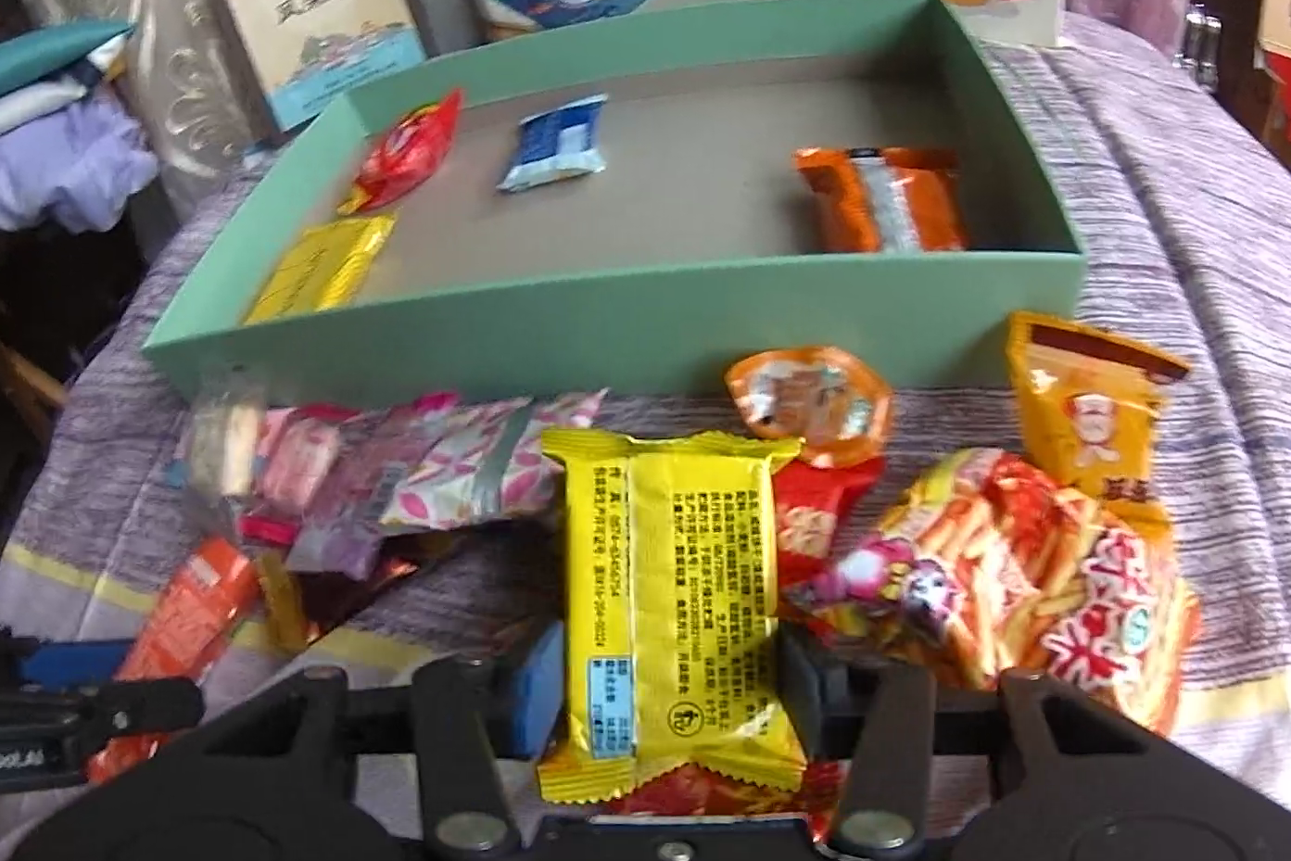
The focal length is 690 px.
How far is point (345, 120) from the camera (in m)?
0.38
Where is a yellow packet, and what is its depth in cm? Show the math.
Position in the image: (674, 593)
Edges: (671, 772), (675, 440)
Apparent size = √((675 − 671)² + (772 − 440)²) = 332 px
Actual size ≈ 6.9 cm
Distance from the camera = focal length × actual size / apparent size = 690 × 6.9 / 332 = 14.3 cm
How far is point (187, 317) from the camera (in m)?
0.28
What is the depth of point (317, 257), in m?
0.31
